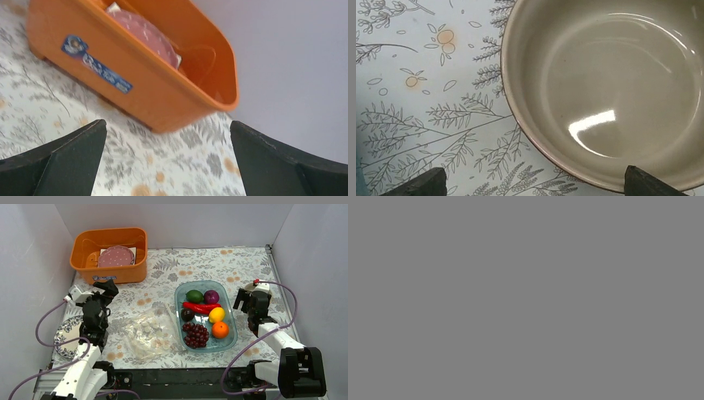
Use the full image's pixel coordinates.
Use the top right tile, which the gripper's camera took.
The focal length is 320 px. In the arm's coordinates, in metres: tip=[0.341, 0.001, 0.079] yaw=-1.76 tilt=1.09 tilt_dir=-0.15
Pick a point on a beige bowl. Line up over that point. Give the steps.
Beige bowl: at (642, 58)
Going straight down, the gripper lands at: (542, 183)
Offset right in the image ≈ 0.067 m
Offset up in the image ≈ 0.081 m
Image right, in the arm's axes = (cos(yaw), sin(yaw)) = (cos(-1.76), sin(-1.76)) = (-0.188, -0.982)
Image up, in the arm's axes = (-sin(yaw), cos(yaw)) = (0.982, -0.188)
Move = offset right × image right + offset up × image up = 0.067 × (-0.188, -0.982) + 0.081 × (0.982, -0.188) = (0.067, -0.081) m
Goal = tip + move = (0.341, 0.001) + (0.067, -0.081) = (0.408, -0.080) m
Distance to move = √(0.067² + (-0.081)²) = 0.105 m
Lined up before moving (within 0.02 m)? 0.105 ≥ 0.02, so no
